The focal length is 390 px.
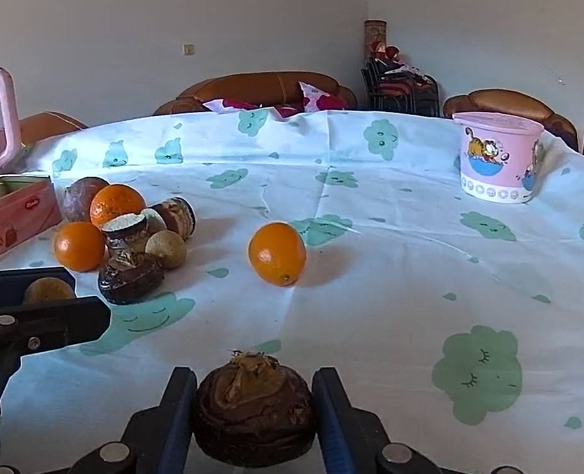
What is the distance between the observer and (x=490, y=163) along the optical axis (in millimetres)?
362

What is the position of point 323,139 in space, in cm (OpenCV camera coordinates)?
(4.1, -12.6, 49.1)

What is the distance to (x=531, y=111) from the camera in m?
3.043

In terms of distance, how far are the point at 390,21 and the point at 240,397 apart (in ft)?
16.102

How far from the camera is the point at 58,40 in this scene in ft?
6.419

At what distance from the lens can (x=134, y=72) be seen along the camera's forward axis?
243.0 cm

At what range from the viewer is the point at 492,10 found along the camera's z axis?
3228 millimetres

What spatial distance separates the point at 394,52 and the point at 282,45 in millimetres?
1334

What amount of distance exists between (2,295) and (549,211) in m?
0.442

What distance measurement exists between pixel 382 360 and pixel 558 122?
12.496 ft

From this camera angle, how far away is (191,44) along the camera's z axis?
2.704 m

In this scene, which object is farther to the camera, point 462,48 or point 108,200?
point 462,48

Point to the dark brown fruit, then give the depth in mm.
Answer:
[254, 415], 96 mm

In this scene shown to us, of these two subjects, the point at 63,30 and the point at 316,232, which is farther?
the point at 63,30

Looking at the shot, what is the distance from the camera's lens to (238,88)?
2844 mm

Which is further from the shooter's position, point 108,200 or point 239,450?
point 108,200

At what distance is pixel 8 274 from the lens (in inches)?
5.46

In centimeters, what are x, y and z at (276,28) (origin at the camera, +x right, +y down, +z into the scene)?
(-9.6, -195.2, 325.8)
